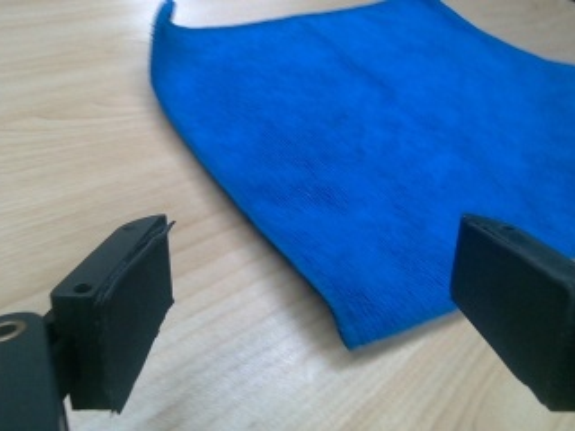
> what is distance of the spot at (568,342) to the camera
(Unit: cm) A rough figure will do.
7 centimetres.
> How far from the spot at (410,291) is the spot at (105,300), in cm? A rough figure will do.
Around 13 centimetres.
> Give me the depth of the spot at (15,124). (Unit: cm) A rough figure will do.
About 19 centimetres.
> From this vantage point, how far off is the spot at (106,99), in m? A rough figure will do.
Close to 0.22 metres.
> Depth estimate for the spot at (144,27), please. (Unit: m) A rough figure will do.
Roughly 0.27 metres from the viewpoint.
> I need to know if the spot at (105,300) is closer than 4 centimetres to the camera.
no
